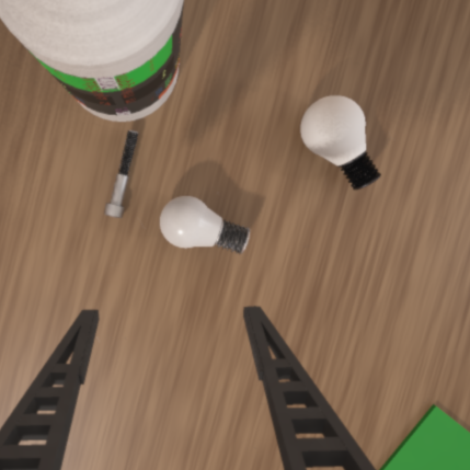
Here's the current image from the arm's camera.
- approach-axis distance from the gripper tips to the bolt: 7.2 cm.
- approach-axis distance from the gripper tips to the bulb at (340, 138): 6.3 cm.
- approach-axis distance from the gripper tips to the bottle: 0.9 cm.
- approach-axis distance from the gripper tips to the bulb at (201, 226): 5.0 cm.
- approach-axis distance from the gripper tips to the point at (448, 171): 8.1 cm.
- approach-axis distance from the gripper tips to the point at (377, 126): 9.0 cm.
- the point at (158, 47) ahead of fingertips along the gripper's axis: 2.8 cm.
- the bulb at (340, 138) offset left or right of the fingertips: Right by 7.3 cm.
